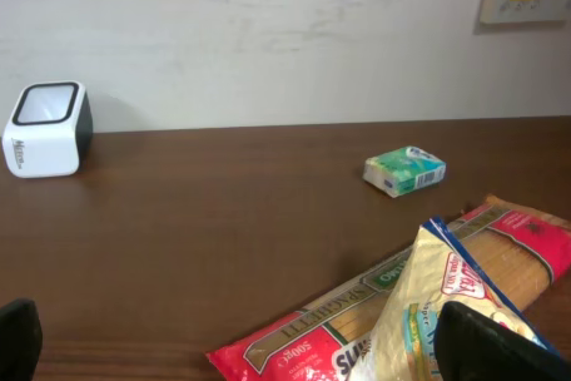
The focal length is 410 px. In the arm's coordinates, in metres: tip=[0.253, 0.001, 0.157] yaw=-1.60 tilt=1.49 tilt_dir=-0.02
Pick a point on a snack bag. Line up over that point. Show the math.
Snack bag: at (396, 370)
Where the gripper would land: below the image
Error right in the image ≈ 0.077 m
Error up in the image ≈ 0.067 m
Image right, in the arm's axes = (cos(yaw), sin(yaw)) = (cos(-1.60), sin(-1.60)) = (-0.029, -1.000)
Image up, in the arm's axes = (-sin(yaw), cos(yaw)) = (1.000, -0.029)
Move = error right · image right + error up · image up = 0.077 · (-0.029, -1.000) + 0.067 · (1.000, -0.029) = (0.065, -0.079) m
New position = tip + move = (0.253, 0.001) + (0.065, -0.079) = (0.318, -0.078) m
Distance to move = √(0.065² + (-0.079)²) = 0.102 m
Lined up before the move (within 0.02 m)? 0.102 ≥ 0.02, so no
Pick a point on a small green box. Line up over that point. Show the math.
Small green box: at (405, 169)
Where the gripper would land: below the image
Error right in the image ≈ 0.178 m
Error up in the image ≈ 0.331 m
Image right, in the arm's axes = (cos(yaw), sin(yaw)) = (cos(-1.60), sin(-1.60)) = (-0.029, -1.000)
Image up, in the arm's axes = (-sin(yaw), cos(yaw)) = (1.000, -0.029)
Move = error right · image right + error up · image up = 0.178 · (-0.029, -1.000) + 0.331 · (1.000, -0.029) = (0.326, -0.188) m
New position = tip + move = (0.253, 0.001) + (0.326, -0.188) = (0.579, -0.187) m
Distance to move = √(0.326² + (-0.188)²) = 0.376 m
Lined up before the move (within 0.02 m)? 0.376 ≥ 0.02, so no
